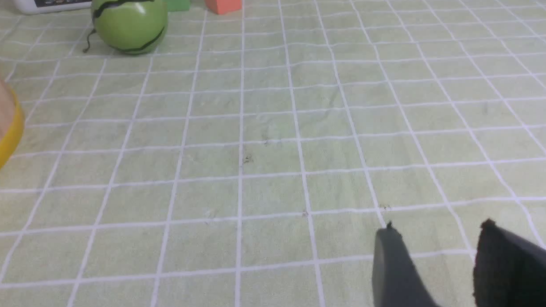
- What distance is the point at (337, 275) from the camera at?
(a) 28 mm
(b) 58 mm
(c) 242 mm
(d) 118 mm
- c
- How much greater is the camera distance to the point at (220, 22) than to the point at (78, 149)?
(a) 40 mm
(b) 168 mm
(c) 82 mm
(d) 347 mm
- b
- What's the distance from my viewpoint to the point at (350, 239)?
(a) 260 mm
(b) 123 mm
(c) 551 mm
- a
